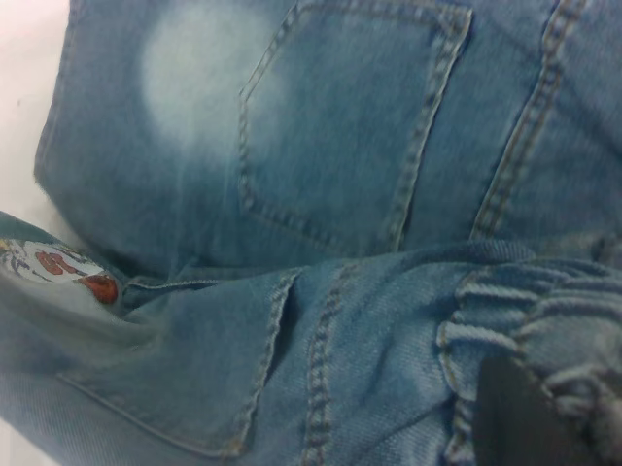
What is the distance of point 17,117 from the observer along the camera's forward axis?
53.8 centimetres

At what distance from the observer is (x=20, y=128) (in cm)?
53.2
